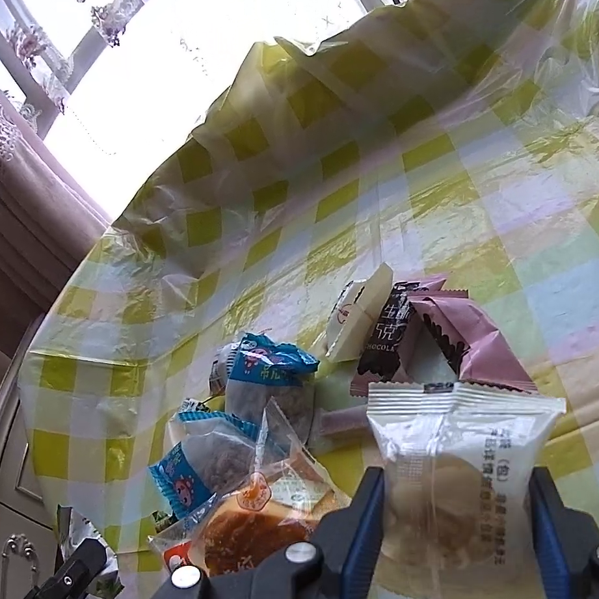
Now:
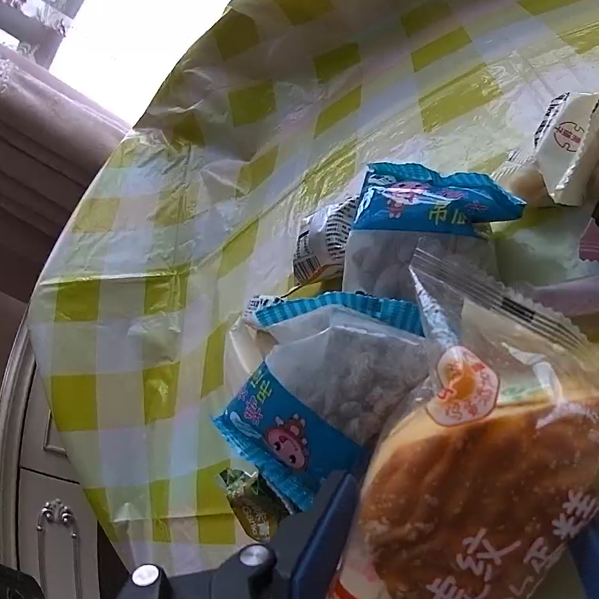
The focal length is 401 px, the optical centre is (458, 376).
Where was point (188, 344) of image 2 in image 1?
[141, 425]
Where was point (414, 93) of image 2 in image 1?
[308, 246]
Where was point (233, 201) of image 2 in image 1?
[183, 313]
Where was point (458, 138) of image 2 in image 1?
[319, 295]
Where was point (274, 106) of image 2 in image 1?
[220, 232]
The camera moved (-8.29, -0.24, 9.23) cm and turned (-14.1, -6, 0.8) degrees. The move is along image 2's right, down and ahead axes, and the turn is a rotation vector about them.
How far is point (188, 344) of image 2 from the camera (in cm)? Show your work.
Same point in image 1: (141, 425)
Lens distortion: too large to triangulate
Depth ≈ 30.5 cm
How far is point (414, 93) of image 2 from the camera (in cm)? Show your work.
Same point in image 1: (308, 246)
Lens distortion: too large to triangulate
Depth ≈ 24.8 cm
